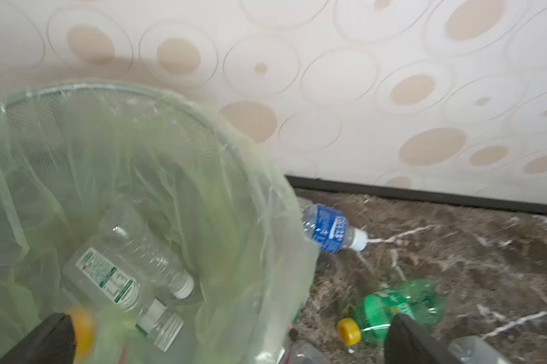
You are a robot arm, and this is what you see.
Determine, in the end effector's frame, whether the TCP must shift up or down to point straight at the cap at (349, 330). down
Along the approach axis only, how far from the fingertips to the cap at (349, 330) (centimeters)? 21.7
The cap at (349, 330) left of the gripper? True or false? false
